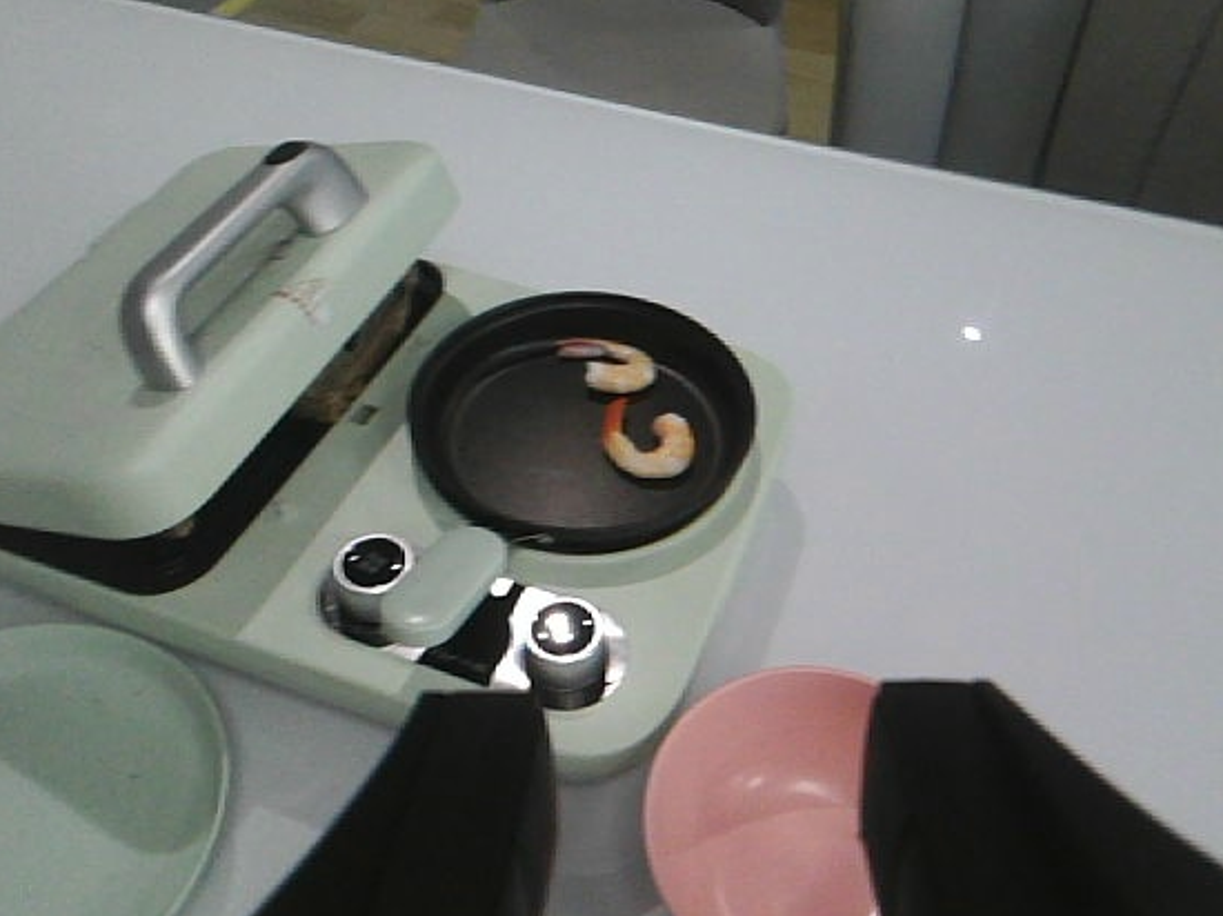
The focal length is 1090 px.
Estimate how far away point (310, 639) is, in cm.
44.4
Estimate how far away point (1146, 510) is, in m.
0.604
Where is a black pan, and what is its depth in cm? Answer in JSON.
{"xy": [503, 414], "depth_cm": 54.2}
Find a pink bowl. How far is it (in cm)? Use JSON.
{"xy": [757, 772], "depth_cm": 44.4}
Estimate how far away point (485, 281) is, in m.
0.610
